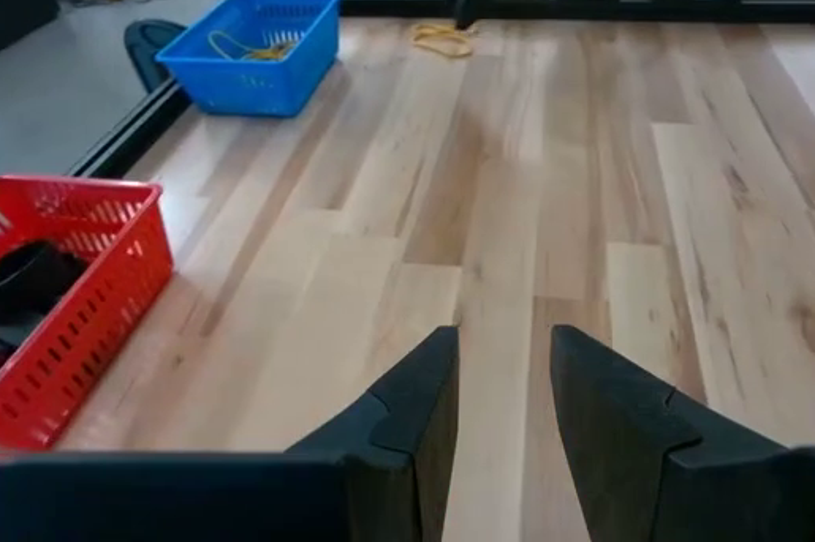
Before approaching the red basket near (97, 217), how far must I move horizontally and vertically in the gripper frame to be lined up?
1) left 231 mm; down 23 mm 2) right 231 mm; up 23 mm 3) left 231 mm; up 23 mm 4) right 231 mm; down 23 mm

1

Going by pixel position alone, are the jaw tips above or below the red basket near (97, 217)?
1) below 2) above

1

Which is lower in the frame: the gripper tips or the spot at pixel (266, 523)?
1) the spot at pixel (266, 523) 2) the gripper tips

1

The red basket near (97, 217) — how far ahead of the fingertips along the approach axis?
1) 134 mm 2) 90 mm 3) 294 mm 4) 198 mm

4

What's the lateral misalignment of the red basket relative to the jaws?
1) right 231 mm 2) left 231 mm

2

